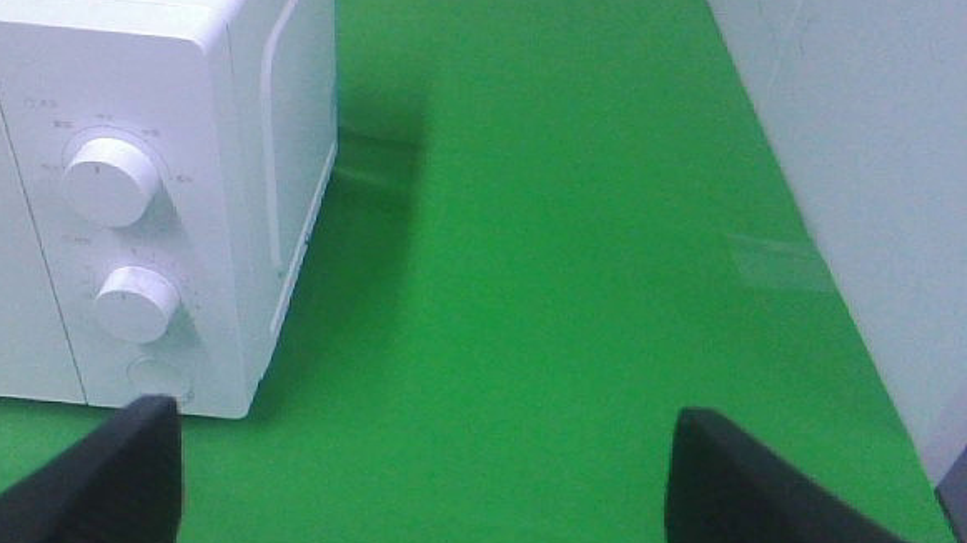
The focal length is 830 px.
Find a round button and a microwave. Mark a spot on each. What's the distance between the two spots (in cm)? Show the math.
Round button: pixel (110, 182), depth ≈ 35.0 cm
Microwave: pixel (119, 35), depth ≈ 32.5 cm
Difference across the image ≈ 5.7 cm
Depth difference = 35.0 - 32.5 = 2.5 cm
Straight-line distance = √(difference across the image² + depth difference²) = √(5.7² + 2.5²) = 6.2 cm
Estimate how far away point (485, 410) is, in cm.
50.4
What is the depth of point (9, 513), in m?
0.081
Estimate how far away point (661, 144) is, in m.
0.749
